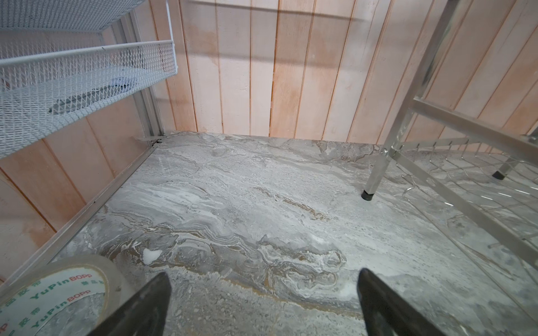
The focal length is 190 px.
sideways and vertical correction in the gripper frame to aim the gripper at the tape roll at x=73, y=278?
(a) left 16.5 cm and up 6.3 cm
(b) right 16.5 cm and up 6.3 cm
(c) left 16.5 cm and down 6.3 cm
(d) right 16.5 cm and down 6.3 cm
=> c
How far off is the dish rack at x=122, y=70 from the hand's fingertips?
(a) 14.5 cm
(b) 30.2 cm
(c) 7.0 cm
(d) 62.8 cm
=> b
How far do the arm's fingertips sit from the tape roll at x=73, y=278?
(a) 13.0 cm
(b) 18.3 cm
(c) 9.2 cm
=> b
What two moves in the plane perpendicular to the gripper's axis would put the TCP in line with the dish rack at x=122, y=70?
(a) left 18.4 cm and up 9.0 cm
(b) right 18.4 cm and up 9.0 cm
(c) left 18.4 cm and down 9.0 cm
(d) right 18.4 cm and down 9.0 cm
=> a
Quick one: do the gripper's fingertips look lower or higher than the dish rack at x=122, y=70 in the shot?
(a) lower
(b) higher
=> a
